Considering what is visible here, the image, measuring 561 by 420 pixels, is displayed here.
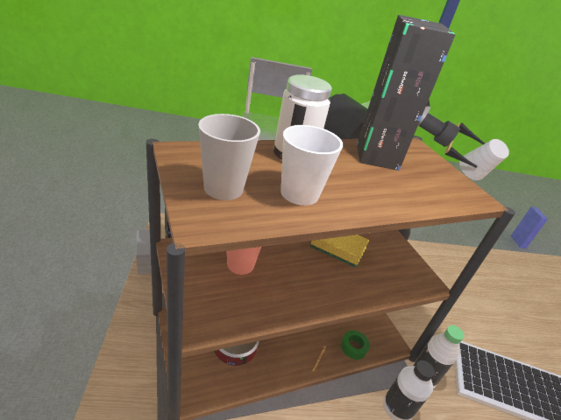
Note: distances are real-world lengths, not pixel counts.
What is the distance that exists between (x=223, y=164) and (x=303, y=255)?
0.318 metres

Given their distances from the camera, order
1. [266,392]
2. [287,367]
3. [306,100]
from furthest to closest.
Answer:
[287,367] > [266,392] > [306,100]

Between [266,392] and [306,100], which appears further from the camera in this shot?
[266,392]

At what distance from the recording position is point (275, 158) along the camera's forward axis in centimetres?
58.2

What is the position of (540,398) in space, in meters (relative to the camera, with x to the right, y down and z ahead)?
(0.516, 0.375, 0.767)

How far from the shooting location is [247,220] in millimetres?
453

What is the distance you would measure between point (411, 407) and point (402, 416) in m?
0.034

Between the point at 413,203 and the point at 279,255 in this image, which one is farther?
the point at 279,255

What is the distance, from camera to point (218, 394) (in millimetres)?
669

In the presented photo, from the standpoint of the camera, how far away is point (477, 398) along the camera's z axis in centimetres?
74.9

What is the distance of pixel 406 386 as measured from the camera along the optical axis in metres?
0.650

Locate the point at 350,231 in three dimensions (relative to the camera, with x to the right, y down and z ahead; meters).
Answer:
(0.086, 0.027, 0.477)

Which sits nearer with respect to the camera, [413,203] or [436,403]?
[413,203]

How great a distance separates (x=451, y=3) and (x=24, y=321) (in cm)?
284.2

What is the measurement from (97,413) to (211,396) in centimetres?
18.2

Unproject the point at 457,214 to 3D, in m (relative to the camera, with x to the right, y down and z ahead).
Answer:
(0.248, 0.007, 0.543)

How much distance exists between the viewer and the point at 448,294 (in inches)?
27.08

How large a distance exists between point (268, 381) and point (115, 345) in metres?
0.294

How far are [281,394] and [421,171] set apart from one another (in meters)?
0.463

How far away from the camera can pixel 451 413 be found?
0.728 metres

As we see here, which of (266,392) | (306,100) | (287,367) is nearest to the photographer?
(306,100)

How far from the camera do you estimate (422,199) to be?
56.1 cm

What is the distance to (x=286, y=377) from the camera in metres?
0.714
